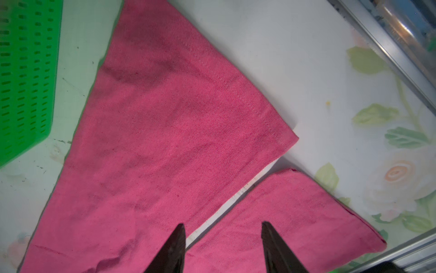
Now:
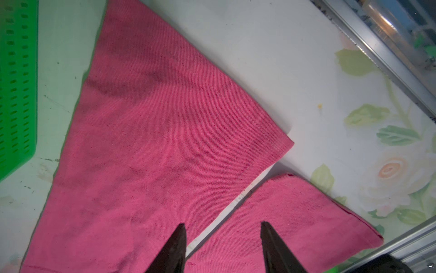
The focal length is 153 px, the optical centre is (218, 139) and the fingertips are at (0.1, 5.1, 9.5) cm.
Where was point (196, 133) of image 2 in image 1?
[203, 124]
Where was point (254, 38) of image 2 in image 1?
[265, 32]
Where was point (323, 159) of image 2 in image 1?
[328, 158]
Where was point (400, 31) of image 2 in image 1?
[414, 33]
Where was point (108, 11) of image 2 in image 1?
[127, 1]
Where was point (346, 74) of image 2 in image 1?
[356, 72]
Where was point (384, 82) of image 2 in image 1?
[394, 83]
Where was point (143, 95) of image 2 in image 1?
[154, 83]
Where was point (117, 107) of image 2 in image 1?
[128, 94]
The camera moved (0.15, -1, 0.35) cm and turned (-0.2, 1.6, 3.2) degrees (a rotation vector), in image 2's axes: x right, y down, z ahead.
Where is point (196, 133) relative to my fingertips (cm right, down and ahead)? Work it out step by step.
In image 1: (203, 124)
Lens distortion: small
Corrected for the turn = (203, 124) rotated by (0.2, -1.6, -3.2) degrees = (198, 124)
Shift in y = 124 - 133 = -9 px, too small to triangulate
Depth ≈ 17.7 cm
Right of the camera = (x - centre x) * depth / focal length = (196 - 218) * 17.7 / 153 = -2.5 cm
Down from the camera = (y - centre y) * depth / focal length = (133 - 139) * 17.7 / 153 = -0.7 cm
Offset = (right, down, depth) - fingertips = (-2.5, -0.7, 17.7) - (0.1, 5.1, 9.5) = (-2.6, -5.8, 8.2) cm
Between the fingers? no
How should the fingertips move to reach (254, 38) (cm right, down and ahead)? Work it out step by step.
In image 1: (265, 32)
Lens distortion: small
Corrected for the turn = (265, 32) rotated by (0.2, -1.6, -3.2) degrees = (254, 30)
Shift in y = 30 - 38 = -8 px, too small to triangulate
Depth ≈ 14.0 cm
Right of the camera ≈ 3.3 cm
Down from the camera ≈ -8.6 cm
Offset = (right, down, depth) - fingertips = (3.3, -8.6, 14.0) - (0.1, 5.1, 9.5) = (3.2, -13.7, 4.5) cm
Between the fingers? no
